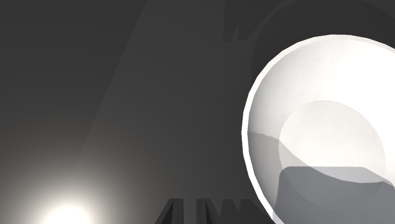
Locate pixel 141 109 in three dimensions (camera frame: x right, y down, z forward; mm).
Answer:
(-34, -2, 197)

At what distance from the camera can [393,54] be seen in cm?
18.8

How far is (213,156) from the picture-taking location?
192 millimetres

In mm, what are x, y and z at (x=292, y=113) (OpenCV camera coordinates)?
(59, 1, 202)

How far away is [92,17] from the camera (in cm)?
21.3

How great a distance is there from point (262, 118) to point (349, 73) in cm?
6.6

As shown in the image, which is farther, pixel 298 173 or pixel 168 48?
pixel 168 48

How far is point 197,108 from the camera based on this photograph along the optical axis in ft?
0.658

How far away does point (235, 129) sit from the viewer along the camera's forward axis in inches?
7.83

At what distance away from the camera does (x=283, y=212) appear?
16.5 cm

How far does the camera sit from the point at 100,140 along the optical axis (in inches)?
7.42

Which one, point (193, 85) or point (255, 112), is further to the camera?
point (193, 85)

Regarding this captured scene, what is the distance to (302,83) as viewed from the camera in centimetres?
20.0

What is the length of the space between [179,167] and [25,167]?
3.37 inches

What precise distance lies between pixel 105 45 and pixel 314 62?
0.430ft

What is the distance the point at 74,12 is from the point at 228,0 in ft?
0.343
